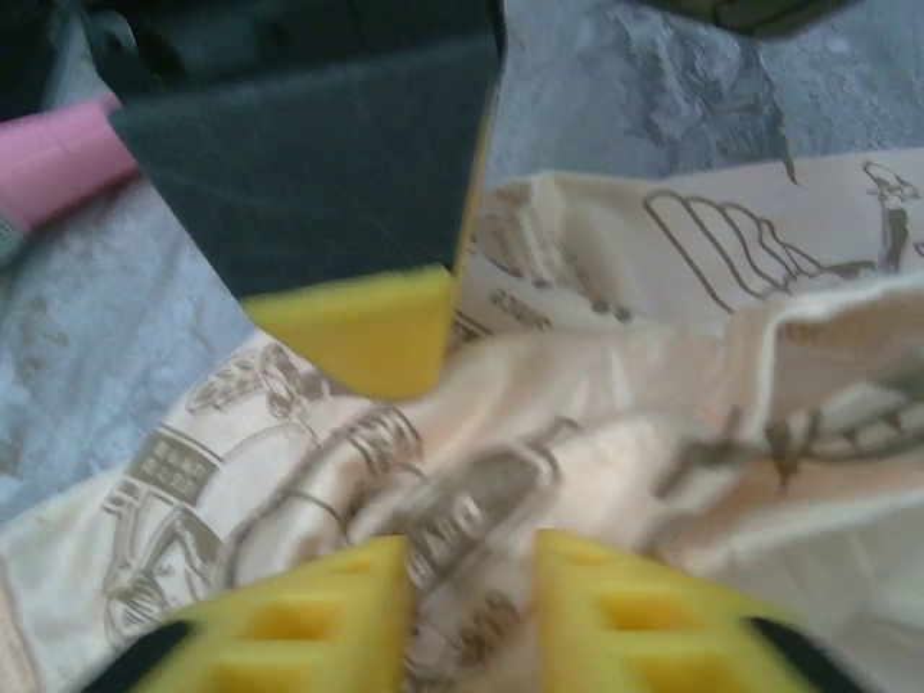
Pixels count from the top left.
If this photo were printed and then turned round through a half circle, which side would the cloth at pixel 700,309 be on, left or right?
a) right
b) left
b) left
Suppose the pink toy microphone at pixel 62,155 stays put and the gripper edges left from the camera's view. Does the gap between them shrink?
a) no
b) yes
b) yes
